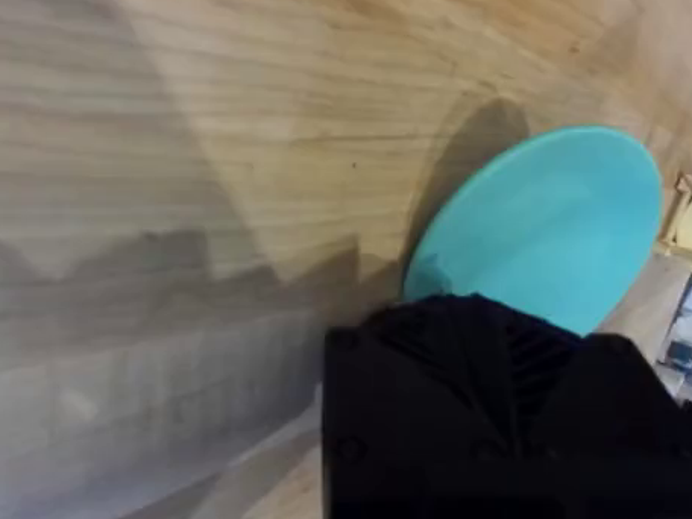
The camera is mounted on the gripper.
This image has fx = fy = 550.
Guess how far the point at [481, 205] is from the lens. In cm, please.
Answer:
I'd say 20.3 cm.
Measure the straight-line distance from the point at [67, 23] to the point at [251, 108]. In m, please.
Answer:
Just about 0.042 m.
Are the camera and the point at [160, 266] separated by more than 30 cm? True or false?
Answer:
False.
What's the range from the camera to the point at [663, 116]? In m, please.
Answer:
0.432 m.
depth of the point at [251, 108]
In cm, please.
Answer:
I'd estimate 11.8 cm.
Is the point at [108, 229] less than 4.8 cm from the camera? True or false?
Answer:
False.
